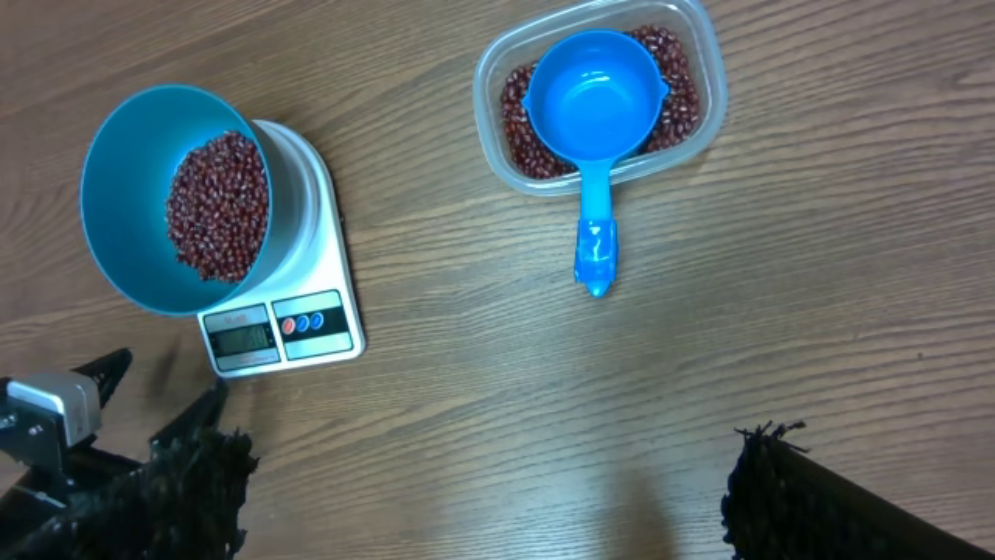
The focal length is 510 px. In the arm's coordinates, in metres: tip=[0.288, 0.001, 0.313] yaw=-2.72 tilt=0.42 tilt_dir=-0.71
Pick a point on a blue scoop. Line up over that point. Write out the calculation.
Blue scoop: at (593, 101)
Where the gripper would land: (568, 301)
Error right in the picture ≈ 0.017 m
Error up in the picture ≈ 0.150 m
Picture right, in the arm's axes = (cos(yaw), sin(yaw)) = (cos(-2.72), sin(-2.72)) = (-0.912, -0.409)
Picture up, in the arm's axes = (-sin(yaw), cos(yaw)) = (0.409, -0.912)
Move = error right × picture right + error up × picture up = 0.017 × (-0.912, -0.409) + 0.150 × (0.409, -0.912) = (0.046, -0.144) m
Target = tip + move = (0.288, 0.001) + (0.046, -0.144) = (0.334, -0.143) m
Distance to move = √(0.046² + (-0.144)²) = 0.151 m
Lined up before the move (within 0.02 m)? 0.151 ≥ 0.02, so no
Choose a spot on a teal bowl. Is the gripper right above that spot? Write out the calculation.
Teal bowl: at (171, 117)
Where the gripper would land: (568, 301)
Error right in the picture ≈ -0.309 m
Error up in the picture ≈ 0.143 m
Picture right, in the arm's axes = (cos(yaw), sin(yaw)) = (cos(-2.72), sin(-2.72)) = (-0.912, -0.409)
Picture up, in the arm's axes = (-sin(yaw), cos(yaw)) = (0.409, -0.912)
Move = error right × picture right + error up × picture up = -0.309 × (-0.912, -0.409) + 0.143 × (0.409, -0.912) = (0.340, -0.004) m
Target = tip + move = (0.288, 0.001) + (0.340, -0.004) = (0.628, -0.003) m
Distance to move = √(0.340² + (-0.004)²) = 0.340 m
Lined up (within 0.02 m)? 0.340 ≥ 0.02, so no
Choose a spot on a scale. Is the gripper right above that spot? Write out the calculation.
Scale: at (285, 327)
Where the gripper would land: (568, 301)
Error right in the picture ≈ -0.246 m
Error up in the picture ≈ -0.029 m
Picture right, in the arm's axes = (cos(yaw), sin(yaw)) = (cos(-2.72), sin(-2.72)) = (-0.912, -0.409)
Picture up, in the arm's axes = (-sin(yaw), cos(yaw)) = (0.409, -0.912)
Move = error right × picture right + error up × picture up = -0.246 × (-0.912, -0.409) + (-0.029) × (0.409, -0.912) = (0.212, 0.127) m
Target = tip + move = (0.288, 0.001) + (0.212, 0.127) = (0.500, 0.128) m
Distance to move = √(0.212² + 0.127²) = 0.247 m
Lined up (within 0.02 m)? 0.247 ≥ 0.02, so no
